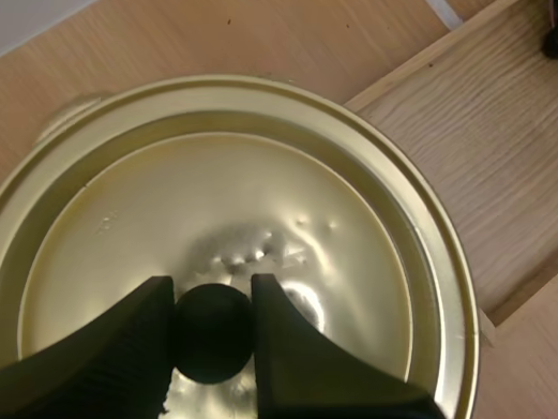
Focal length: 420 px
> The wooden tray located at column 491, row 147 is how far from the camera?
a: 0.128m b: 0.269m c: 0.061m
b
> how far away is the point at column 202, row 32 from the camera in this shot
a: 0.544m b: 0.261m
b
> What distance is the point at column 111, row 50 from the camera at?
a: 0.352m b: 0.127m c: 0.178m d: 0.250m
d
